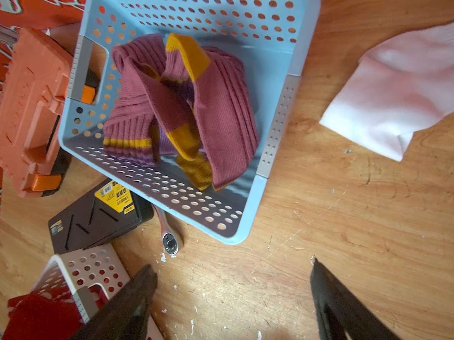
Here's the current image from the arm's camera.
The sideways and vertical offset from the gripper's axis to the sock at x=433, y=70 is 18.1 cm right and 8.3 cm up.
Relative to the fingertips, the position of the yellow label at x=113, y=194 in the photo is higher.
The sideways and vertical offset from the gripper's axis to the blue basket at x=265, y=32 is 3.3 cm right and 11.7 cm up.
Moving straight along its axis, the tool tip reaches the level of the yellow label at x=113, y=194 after 19.6 cm.
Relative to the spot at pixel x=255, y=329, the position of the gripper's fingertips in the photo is higher.
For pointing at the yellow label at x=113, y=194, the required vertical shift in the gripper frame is down.
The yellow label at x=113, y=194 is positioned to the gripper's left.
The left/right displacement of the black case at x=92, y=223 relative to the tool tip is 24.8 cm left.
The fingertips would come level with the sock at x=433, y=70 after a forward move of 13.1 cm.
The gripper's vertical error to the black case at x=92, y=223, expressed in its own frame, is 14.5 cm down.
